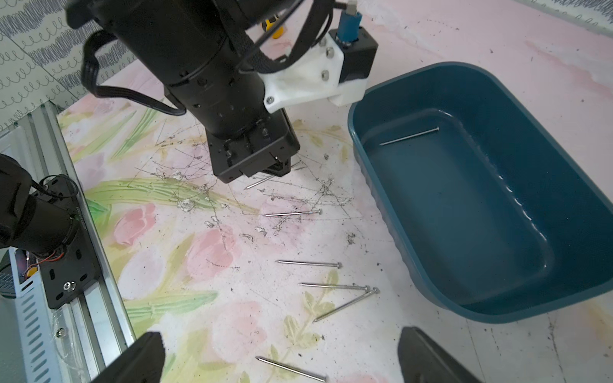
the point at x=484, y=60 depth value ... 16.1 inches
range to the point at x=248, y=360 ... 10.5 inches
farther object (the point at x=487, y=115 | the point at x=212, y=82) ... The point at x=487, y=115
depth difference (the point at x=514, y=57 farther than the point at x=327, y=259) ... 3.9 inches
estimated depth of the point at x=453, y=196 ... 12.8 inches
